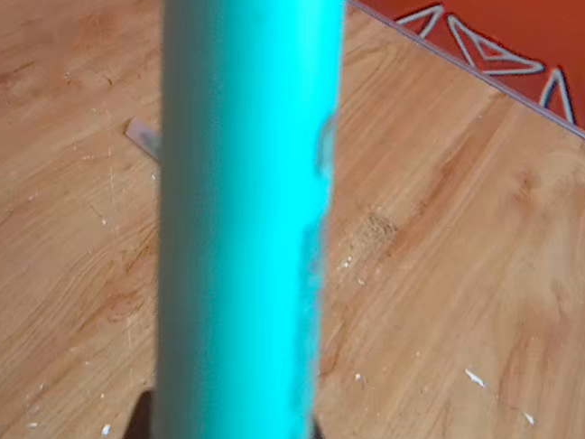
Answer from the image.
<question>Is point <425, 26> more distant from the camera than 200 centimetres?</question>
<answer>No.</answer>
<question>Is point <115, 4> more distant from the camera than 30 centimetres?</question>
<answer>Yes.</answer>
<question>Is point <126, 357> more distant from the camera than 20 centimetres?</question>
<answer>Yes.</answer>
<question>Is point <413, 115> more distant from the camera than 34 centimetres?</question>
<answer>Yes.</answer>
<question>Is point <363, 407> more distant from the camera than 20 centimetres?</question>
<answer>Yes.</answer>
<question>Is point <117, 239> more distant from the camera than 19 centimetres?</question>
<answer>Yes.</answer>
